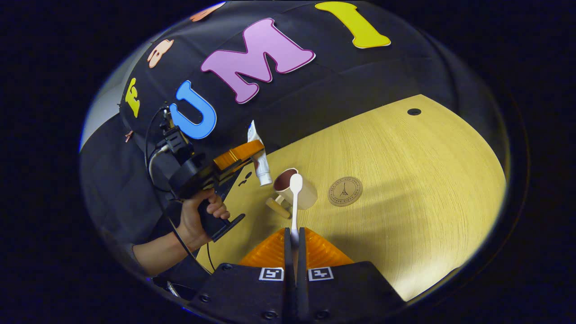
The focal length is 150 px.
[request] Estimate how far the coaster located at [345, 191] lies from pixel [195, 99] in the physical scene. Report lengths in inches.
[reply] approx. 27.4 in
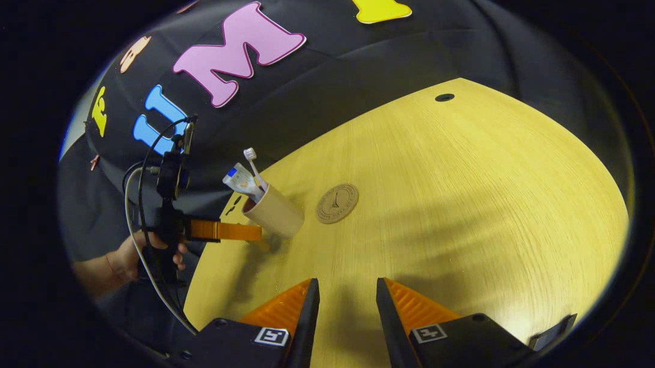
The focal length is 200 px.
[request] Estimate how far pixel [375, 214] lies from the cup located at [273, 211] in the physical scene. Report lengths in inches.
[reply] approx. 6.9 in
